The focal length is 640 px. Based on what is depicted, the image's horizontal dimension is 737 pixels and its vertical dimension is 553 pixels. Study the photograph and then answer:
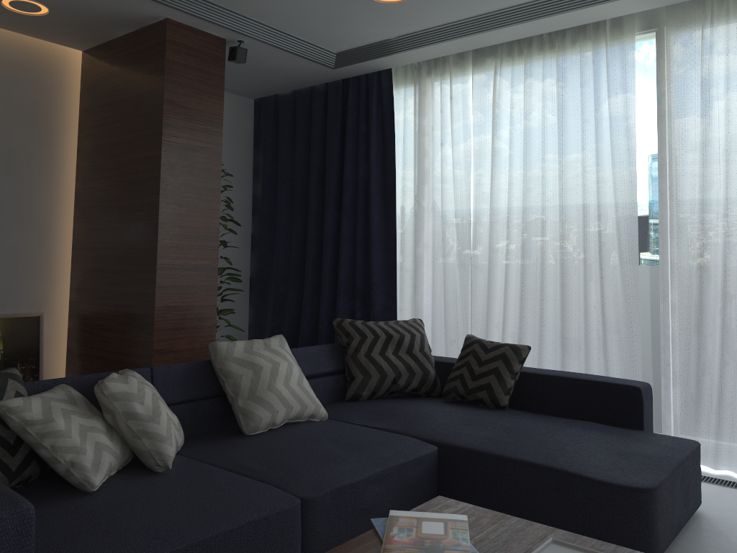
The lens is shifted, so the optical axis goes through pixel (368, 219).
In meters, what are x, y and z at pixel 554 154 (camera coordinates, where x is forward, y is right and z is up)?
(4.12, 1.21, 0.42)

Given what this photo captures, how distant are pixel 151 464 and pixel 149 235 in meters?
1.91

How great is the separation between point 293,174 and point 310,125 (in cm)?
45

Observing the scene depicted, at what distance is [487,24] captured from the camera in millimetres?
3921

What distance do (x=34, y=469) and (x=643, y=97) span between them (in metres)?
3.63

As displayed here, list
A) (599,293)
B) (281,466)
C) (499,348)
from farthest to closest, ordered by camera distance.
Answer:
(599,293) → (499,348) → (281,466)

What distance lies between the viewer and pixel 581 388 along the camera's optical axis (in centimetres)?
321

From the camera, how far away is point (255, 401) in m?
2.76

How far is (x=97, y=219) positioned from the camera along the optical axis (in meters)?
4.25

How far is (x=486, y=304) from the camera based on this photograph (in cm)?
425

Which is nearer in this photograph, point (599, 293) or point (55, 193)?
point (599, 293)

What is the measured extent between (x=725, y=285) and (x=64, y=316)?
4.22 meters

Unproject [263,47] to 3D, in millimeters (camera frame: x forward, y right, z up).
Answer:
(4416, -732, 1193)

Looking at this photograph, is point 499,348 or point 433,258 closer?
point 499,348

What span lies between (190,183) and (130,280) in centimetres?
71

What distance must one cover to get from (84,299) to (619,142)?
360 centimetres

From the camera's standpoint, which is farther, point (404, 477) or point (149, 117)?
point (149, 117)

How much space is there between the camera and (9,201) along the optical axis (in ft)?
14.0

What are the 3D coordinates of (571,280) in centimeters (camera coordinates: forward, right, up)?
(395, 126, -38)

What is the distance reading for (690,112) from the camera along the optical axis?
11.7 ft

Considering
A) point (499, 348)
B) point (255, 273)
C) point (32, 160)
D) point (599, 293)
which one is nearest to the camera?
point (499, 348)

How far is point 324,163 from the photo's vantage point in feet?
17.3

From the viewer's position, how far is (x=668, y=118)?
362 cm
